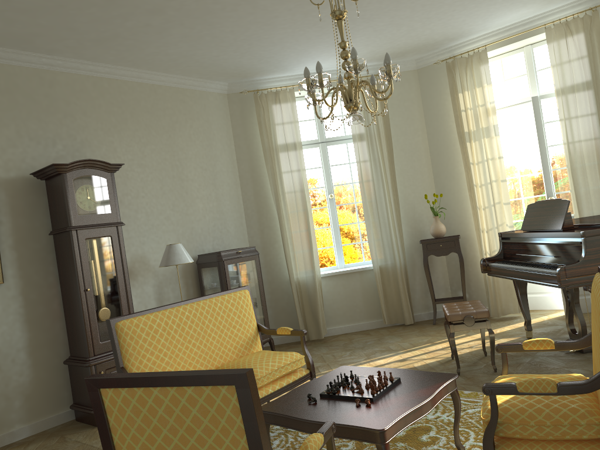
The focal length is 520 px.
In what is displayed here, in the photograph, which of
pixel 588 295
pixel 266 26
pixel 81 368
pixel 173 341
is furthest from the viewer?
pixel 588 295

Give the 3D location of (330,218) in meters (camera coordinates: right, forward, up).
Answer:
(0.43, 7.48, 0.10)

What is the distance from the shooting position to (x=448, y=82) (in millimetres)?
6843

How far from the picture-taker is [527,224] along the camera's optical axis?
5.12 meters

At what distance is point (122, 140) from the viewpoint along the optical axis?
5.84 meters

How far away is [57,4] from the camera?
4231 millimetres

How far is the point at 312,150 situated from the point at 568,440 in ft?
18.7

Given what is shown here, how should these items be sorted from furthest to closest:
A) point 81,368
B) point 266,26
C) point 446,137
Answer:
1. point 446,137
2. point 266,26
3. point 81,368

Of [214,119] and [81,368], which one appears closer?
[81,368]

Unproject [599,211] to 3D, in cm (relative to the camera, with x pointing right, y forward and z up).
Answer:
(338, 587, 16)

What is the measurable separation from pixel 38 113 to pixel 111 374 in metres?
4.18

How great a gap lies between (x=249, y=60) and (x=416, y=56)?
236 centimetres

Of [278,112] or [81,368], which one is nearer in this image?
[81,368]

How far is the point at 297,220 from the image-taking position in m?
6.97

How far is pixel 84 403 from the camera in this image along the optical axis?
4809mm

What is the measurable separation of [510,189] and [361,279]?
2.32 m

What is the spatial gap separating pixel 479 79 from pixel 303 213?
111 inches

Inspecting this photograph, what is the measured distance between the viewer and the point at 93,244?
4923mm

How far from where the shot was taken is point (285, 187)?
699 cm

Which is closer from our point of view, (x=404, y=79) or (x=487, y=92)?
(x=487, y=92)

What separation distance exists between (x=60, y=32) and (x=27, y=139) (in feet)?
3.56

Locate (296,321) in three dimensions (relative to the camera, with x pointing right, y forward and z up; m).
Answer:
(-0.04, 7.12, -1.32)

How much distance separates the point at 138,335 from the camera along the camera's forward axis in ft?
11.8
